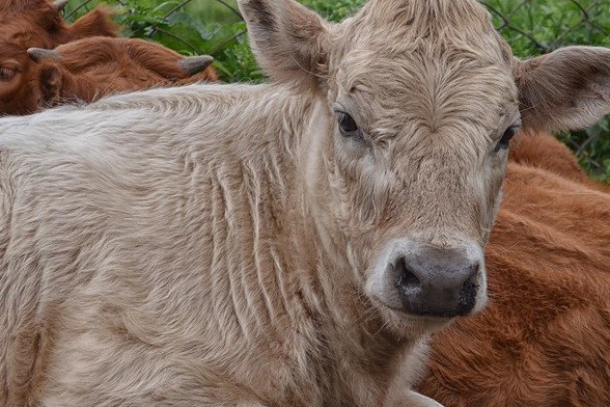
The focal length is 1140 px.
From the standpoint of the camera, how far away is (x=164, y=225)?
4.46 meters

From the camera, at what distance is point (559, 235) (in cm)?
542

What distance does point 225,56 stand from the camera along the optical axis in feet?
24.7

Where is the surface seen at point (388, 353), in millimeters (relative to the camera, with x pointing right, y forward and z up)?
(328, 4493, -589)

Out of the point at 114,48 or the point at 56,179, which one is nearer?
the point at 56,179

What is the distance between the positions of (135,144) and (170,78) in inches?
65.1

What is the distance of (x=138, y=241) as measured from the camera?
174 inches

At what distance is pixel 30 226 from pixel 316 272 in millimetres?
1151

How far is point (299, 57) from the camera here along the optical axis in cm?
437

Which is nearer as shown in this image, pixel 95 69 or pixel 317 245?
pixel 317 245

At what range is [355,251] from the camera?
4.14 meters

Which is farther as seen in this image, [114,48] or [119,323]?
[114,48]

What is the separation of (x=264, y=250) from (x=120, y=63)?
2.15 m

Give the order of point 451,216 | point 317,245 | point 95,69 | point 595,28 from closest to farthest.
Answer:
point 451,216
point 317,245
point 95,69
point 595,28

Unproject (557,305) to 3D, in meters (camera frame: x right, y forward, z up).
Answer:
(1.12, 5.09, -0.45)

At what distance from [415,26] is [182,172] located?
45.8 inches

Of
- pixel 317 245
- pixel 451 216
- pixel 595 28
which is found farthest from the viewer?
pixel 595 28

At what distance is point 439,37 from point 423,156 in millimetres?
503

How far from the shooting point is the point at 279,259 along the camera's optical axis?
177 inches

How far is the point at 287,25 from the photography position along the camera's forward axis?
434 cm

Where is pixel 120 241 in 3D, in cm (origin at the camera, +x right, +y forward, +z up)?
(-72, 442, -15)

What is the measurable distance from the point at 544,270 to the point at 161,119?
6.10 ft

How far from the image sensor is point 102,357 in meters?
4.15
